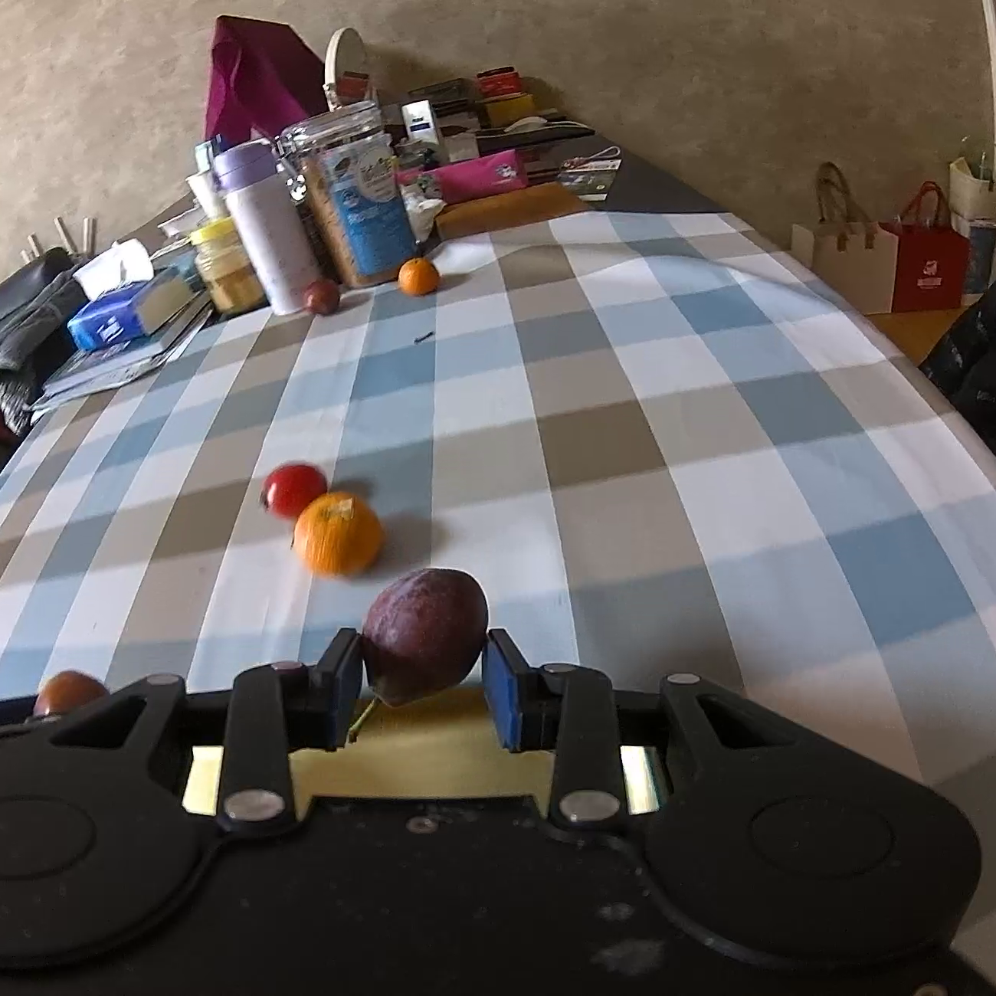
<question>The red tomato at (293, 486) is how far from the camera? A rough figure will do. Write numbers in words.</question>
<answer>thirty-one centimetres</answer>
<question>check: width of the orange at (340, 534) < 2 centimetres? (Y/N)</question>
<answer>N</answer>
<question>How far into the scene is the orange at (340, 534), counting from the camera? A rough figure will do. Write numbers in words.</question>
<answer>twenty-six centimetres</answer>
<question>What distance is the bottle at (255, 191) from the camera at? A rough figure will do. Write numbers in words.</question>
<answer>forty-eight centimetres</answer>
